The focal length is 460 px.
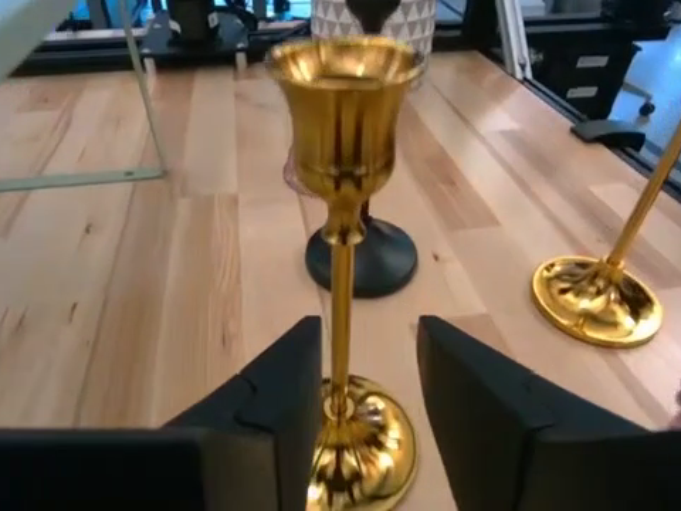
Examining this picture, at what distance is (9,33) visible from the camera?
0.478 feet

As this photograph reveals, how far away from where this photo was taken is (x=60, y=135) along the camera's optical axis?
1.386 ft

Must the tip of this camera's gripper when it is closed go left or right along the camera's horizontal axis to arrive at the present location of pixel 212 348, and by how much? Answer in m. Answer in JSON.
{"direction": "left", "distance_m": 0.074}

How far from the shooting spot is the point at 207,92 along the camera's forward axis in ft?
1.65

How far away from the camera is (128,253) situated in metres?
0.29

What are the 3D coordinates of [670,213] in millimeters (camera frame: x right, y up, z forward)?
(237, 30, 332)

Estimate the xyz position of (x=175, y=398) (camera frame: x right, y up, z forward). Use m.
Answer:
(-0.078, -0.067, 0.213)

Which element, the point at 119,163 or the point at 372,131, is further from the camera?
the point at 119,163

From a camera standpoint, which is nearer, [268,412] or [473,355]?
[268,412]

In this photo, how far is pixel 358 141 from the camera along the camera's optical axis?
0.09m

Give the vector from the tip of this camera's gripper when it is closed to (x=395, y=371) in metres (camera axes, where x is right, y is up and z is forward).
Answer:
(0.019, -0.037, 0.118)

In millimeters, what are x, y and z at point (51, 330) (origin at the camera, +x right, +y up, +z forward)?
(-156, -40, 243)

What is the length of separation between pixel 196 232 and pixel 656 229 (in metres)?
0.32

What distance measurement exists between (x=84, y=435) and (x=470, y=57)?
0.65 meters

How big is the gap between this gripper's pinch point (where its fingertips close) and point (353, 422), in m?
0.09

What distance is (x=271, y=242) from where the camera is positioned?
1.000 feet

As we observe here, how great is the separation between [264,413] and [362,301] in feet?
0.67

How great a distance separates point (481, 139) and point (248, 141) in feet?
0.69

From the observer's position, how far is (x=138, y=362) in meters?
0.23

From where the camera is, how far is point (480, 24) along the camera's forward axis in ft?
1.97

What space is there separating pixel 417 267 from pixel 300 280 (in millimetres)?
73

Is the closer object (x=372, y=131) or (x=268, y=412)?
(x=268, y=412)

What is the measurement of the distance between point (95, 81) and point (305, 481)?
581 mm

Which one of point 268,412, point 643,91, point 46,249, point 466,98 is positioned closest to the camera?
point 268,412

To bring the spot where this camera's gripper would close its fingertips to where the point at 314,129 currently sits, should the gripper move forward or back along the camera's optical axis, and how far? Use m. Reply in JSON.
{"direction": "back", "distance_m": 0.018}

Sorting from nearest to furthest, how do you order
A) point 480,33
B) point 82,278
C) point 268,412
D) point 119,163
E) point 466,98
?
point 268,412 → point 82,278 → point 119,163 → point 466,98 → point 480,33

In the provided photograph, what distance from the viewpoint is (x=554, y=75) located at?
653mm
